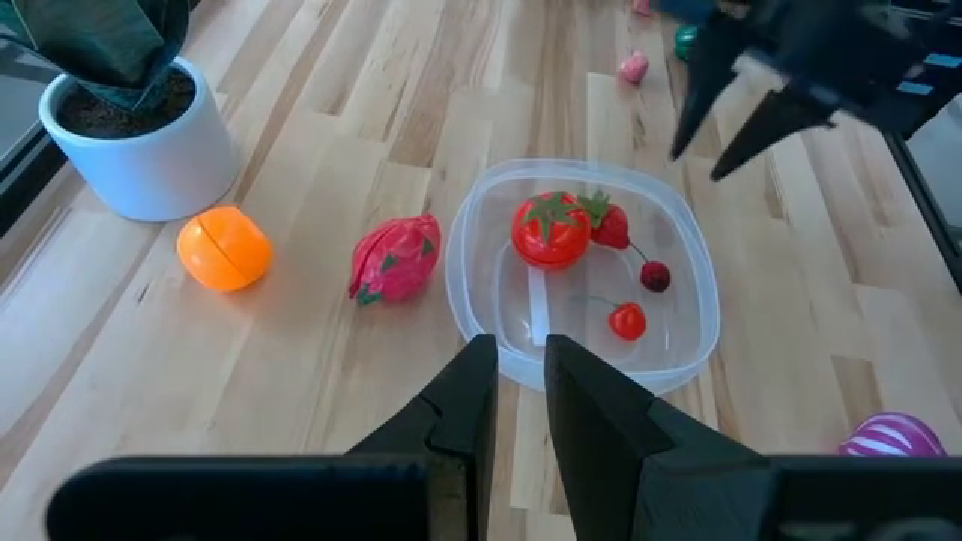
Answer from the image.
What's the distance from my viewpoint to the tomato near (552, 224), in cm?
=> around 33.5 cm
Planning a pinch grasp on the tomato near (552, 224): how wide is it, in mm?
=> around 54 mm
